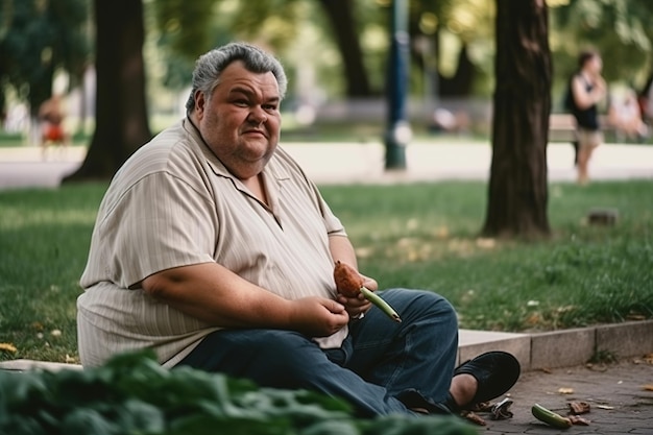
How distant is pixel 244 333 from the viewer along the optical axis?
15.0 ft

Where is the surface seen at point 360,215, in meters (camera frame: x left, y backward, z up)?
(-0.35, -14.21, 0.02)

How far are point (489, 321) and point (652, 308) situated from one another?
925 millimetres

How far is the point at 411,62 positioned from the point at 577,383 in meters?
47.1

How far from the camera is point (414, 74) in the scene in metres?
56.9

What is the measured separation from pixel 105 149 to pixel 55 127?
14.6m

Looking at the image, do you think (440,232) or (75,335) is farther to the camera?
(440,232)

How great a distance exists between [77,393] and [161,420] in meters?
0.25

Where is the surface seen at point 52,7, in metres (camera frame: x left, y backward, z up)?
(8.14, -41.31, 6.23)

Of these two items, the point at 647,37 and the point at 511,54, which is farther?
the point at 647,37

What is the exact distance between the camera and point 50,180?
21844mm

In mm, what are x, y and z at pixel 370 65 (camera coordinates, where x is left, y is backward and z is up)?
(-1801, -56438, 6187)

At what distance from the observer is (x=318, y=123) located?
44.7m

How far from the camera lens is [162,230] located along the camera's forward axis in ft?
14.7

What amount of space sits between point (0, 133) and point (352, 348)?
62360 millimetres

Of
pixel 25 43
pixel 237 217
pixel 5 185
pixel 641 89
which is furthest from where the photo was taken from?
pixel 641 89

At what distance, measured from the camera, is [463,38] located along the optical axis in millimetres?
32781

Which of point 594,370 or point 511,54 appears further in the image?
point 511,54

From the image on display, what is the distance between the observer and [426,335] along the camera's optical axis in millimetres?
5234

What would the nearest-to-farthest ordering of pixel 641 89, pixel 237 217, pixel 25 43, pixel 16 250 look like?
pixel 237 217 < pixel 16 250 < pixel 25 43 < pixel 641 89

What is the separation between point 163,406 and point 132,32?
60.2ft

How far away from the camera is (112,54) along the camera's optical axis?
2042cm

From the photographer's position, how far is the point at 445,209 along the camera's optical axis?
14930mm
